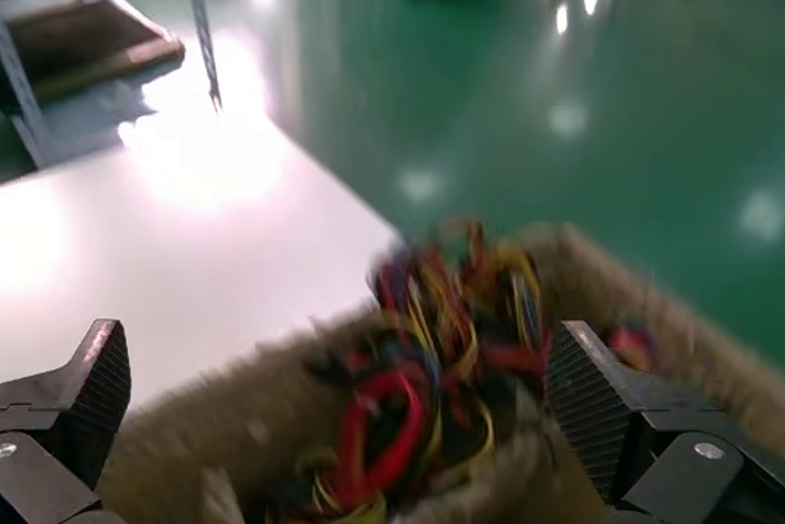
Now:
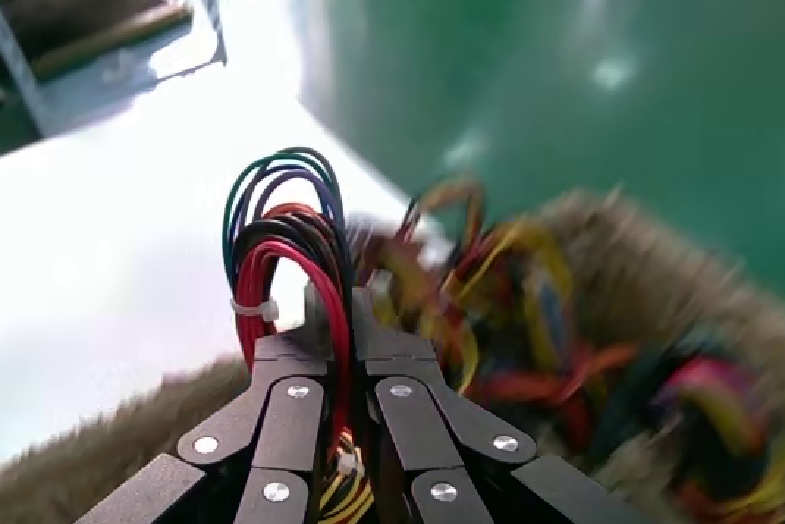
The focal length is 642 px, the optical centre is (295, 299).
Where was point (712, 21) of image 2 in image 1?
[655, 78]
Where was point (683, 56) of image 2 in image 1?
[630, 109]
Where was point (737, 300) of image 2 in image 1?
[651, 299]
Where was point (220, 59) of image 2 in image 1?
[214, 93]
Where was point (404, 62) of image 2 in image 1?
[378, 102]
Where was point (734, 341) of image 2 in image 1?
[651, 328]
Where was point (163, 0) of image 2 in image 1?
[158, 36]
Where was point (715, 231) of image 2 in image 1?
[657, 267]
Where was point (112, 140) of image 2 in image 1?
[128, 166]
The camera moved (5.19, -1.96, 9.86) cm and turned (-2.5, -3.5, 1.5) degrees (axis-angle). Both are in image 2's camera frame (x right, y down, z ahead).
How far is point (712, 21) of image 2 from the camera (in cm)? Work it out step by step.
Match in image 1: (655, 78)
Lens distortion: small
Without the rotation = (655, 78) rotated by (2.5, 3.5, -1.5) degrees = (708, 27)
Disparity in y = 27 - 21 = 6 px, too small to triangulate
Depth ≈ 203.6 cm
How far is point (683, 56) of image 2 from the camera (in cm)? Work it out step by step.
Match in image 1: (630, 109)
Lens distortion: small
Without the rotation = (630, 109) rotated by (2.5, 3.5, -1.5) degrees = (681, 61)
Disparity in y = 61 - 56 = 5 px, too small to triangulate
Depth ≈ 192.5 cm
